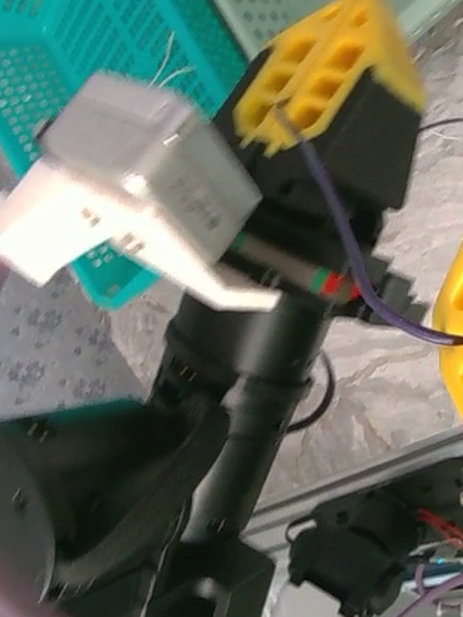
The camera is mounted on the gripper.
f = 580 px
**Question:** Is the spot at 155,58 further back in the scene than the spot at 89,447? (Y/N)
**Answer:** Y

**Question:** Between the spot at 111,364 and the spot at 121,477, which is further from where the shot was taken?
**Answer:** the spot at 111,364

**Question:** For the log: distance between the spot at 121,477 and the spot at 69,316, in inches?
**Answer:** 27.5 in

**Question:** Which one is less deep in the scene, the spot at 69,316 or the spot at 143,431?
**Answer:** the spot at 143,431

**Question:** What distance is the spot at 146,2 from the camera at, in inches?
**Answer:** 21.9 in

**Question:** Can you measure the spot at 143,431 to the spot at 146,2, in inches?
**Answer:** 19.5 in

